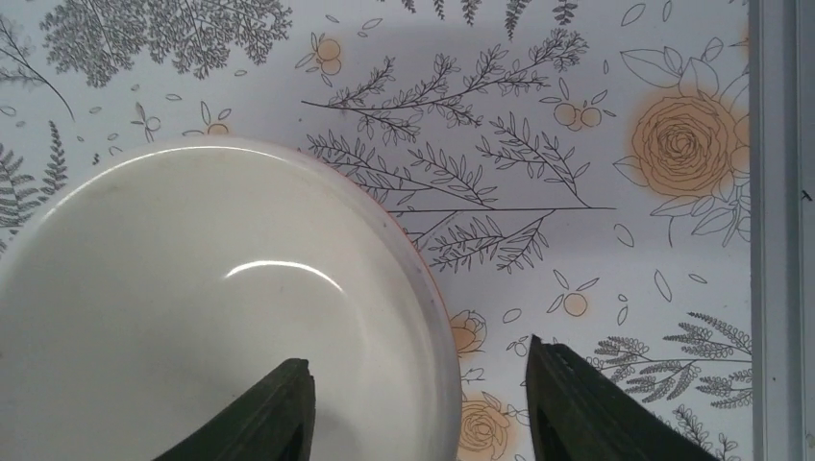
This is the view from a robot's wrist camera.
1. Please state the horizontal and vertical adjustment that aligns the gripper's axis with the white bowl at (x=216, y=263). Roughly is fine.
Left by 65mm; up by 6mm
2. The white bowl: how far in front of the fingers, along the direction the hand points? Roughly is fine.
42mm
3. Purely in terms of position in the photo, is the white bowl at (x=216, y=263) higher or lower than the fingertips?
Higher
